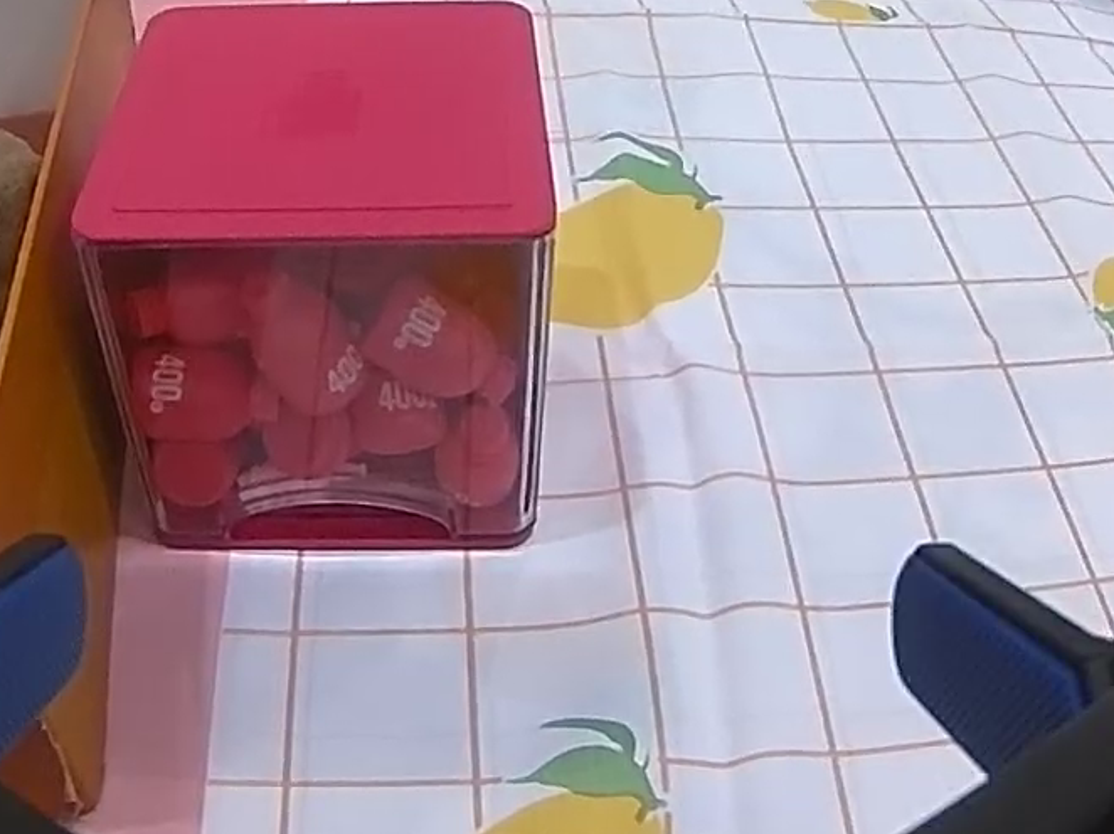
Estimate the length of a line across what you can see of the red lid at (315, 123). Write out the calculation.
True size ≈ 11.7 cm
Endpoints: (104, 128), (543, 119)
Apparent size = √((543 - 104)² + (128 - 119)²) = 439 px
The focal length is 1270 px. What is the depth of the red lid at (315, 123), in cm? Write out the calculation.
Depth = focal length · true size / apparent size = 1270 · 11.7 / 439 = 33.8 cm
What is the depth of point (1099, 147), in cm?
54.3
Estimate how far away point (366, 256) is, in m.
0.309
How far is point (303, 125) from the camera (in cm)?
33.0
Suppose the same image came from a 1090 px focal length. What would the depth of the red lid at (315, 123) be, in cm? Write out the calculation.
Depth = focal length · true size / apparent size = 1090 · 11.7 / 439 = 29.1 cm
